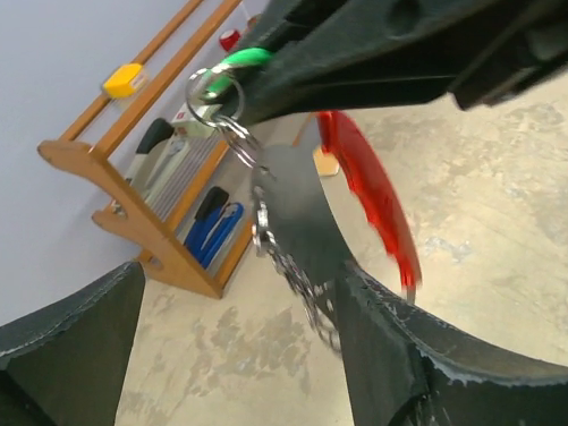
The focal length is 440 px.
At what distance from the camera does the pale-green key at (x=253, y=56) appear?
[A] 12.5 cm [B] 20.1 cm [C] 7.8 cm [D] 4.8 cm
[A] 12.5 cm
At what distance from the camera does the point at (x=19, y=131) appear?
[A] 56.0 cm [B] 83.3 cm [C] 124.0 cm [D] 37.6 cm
[A] 56.0 cm
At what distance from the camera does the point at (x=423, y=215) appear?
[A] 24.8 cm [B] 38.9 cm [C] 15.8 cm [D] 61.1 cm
[D] 61.1 cm
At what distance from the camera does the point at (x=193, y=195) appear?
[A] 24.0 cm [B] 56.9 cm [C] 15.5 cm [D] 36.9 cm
[B] 56.9 cm
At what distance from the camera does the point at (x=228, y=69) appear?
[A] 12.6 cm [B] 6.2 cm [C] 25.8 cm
[A] 12.6 cm
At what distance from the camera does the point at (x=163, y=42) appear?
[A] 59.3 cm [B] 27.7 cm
[A] 59.3 cm
